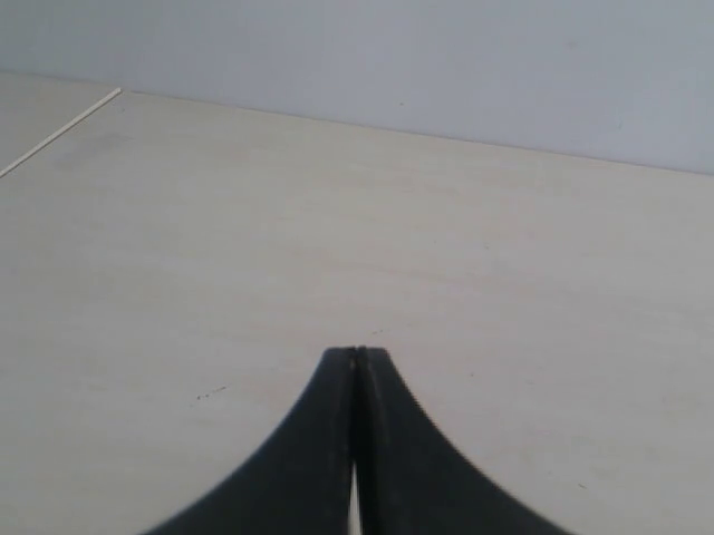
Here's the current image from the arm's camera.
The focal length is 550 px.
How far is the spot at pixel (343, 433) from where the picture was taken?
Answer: That's 3.3 inches.
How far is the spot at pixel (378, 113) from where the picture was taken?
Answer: That's 26.6 inches.
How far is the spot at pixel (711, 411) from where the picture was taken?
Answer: That's 13.8 inches.
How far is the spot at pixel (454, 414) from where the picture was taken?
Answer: That's 13.1 inches.
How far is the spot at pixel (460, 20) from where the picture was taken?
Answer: That's 23.5 inches.
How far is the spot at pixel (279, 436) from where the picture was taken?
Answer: That's 3.2 inches.
